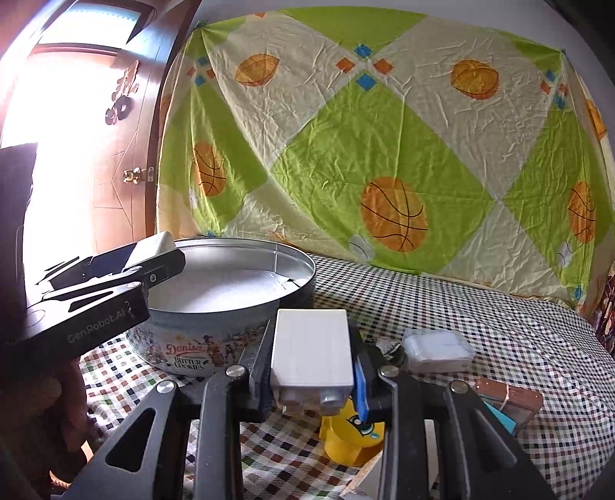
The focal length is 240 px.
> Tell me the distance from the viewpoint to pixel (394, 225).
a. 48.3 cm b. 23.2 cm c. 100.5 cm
a
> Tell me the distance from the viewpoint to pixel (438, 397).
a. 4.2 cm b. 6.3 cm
b
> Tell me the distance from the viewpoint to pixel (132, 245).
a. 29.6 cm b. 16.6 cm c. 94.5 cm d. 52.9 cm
b
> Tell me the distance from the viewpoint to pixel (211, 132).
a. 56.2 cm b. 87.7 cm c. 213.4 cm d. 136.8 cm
a
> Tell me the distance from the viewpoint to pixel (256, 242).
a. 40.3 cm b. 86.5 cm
a
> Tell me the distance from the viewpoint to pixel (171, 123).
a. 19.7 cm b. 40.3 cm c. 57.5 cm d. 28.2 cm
c
